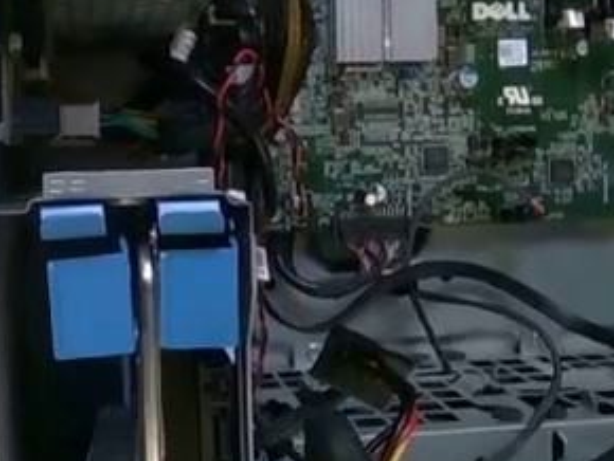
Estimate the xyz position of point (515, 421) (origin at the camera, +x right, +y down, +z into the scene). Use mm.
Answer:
(71, 67, 312)

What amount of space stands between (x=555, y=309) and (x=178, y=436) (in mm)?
216

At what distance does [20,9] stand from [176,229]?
7.8 centimetres

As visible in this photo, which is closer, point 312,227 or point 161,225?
point 161,225

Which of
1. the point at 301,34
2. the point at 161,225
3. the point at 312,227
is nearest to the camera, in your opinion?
the point at 161,225

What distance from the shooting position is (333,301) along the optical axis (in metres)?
0.38

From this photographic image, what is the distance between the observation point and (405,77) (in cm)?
36.7

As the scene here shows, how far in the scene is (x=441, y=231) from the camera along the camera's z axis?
1.271ft

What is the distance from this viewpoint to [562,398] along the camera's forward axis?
1.111ft

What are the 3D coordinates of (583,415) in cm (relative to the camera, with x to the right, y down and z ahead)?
(9.5, 6.5, 31.7)

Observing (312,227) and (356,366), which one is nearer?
(356,366)

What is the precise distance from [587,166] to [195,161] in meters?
0.19

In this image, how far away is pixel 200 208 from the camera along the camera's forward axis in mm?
212

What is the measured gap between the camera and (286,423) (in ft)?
0.96

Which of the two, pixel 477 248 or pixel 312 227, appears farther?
pixel 477 248

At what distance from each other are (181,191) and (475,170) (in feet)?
0.65

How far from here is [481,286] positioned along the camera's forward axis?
39.6 centimetres

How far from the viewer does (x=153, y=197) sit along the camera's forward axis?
0.21 m

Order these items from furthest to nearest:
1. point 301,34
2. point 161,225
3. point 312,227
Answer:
point 312,227 > point 301,34 > point 161,225

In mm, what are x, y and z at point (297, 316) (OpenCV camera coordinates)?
(-5, 37, 374)

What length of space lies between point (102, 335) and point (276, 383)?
5.76 inches

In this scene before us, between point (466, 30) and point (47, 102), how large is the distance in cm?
21.1

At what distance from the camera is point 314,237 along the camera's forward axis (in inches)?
14.57
